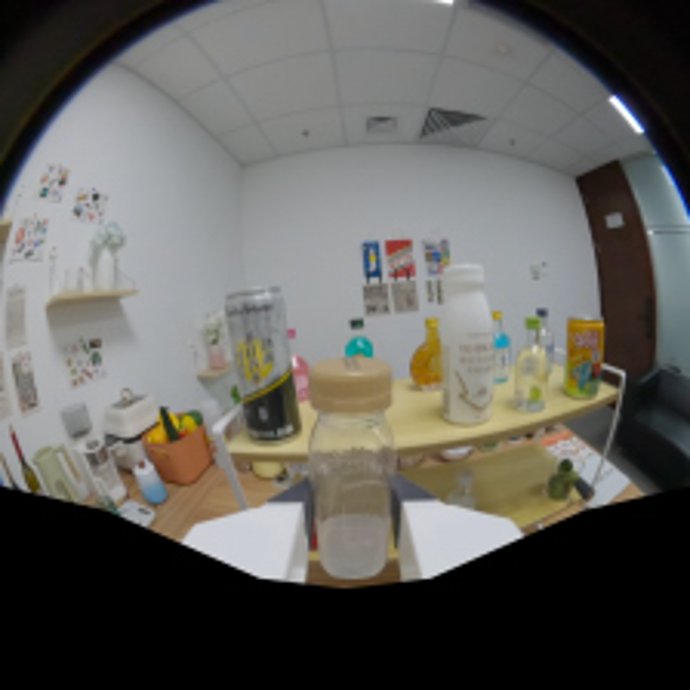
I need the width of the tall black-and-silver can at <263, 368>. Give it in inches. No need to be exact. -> Roughly 2 inches.
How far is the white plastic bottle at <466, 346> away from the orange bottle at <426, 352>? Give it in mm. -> I get 117 millimetres.
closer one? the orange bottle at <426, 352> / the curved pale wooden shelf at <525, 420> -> Going with the curved pale wooden shelf.
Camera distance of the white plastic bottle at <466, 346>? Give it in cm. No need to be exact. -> Somewhere near 22 centimetres.
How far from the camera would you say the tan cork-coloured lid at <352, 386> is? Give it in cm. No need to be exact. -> Somewhere near 9 centimetres.
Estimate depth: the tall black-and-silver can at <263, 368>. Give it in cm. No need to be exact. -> I'd say 22 centimetres.
